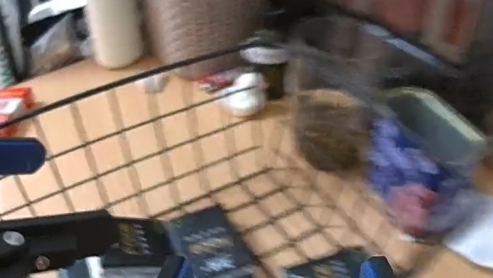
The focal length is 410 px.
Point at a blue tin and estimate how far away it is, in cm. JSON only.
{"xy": [425, 153], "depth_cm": 27.4}
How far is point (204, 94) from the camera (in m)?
0.468
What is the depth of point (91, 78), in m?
0.494
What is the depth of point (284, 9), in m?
0.410
